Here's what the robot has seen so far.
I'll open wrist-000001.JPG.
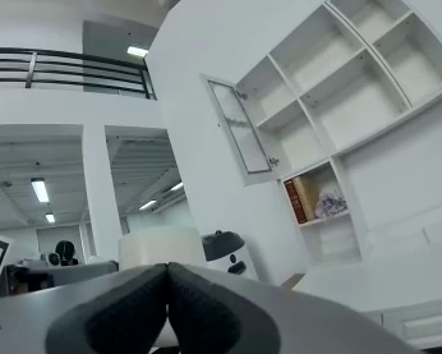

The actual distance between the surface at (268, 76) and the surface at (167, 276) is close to 1.3m.
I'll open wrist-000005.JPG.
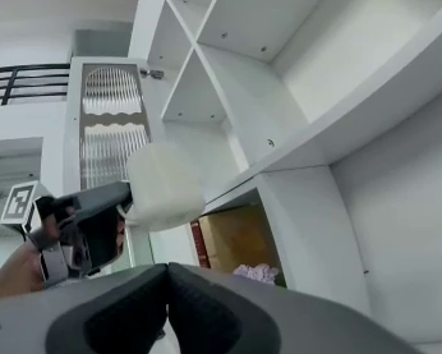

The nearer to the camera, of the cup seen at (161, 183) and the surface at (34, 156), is the cup seen at (161, 183).
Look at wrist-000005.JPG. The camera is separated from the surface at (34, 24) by 1.7m.
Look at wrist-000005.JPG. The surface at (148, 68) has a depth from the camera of 0.7m.
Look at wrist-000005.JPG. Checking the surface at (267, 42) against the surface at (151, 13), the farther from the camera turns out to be the surface at (151, 13).
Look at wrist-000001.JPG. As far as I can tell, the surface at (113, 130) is 1.8m from the camera.
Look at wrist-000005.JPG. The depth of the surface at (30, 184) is 0.2m.
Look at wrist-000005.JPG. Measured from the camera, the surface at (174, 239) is 1.2m away.
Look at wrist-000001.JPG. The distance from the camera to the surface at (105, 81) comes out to 2.3m.
